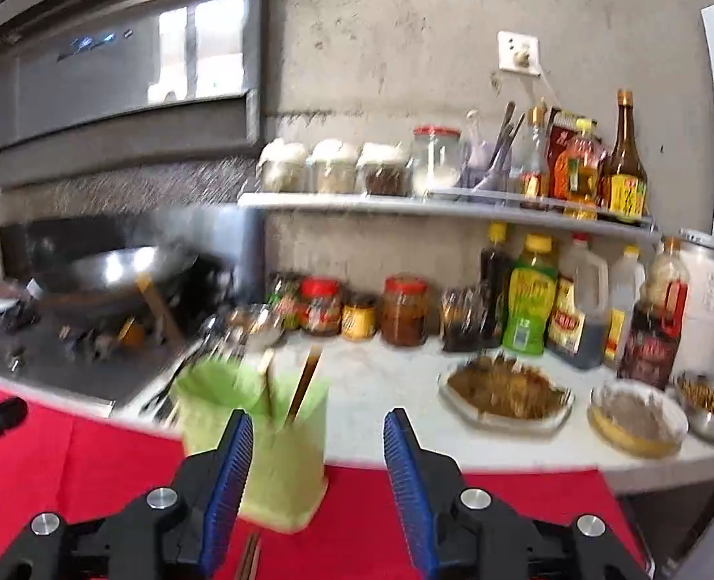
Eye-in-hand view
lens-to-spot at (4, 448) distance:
36 centimetres.
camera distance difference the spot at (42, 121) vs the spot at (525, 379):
12 centimetres.
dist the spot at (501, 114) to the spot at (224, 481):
83 centimetres.
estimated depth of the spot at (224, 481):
8 centimetres.
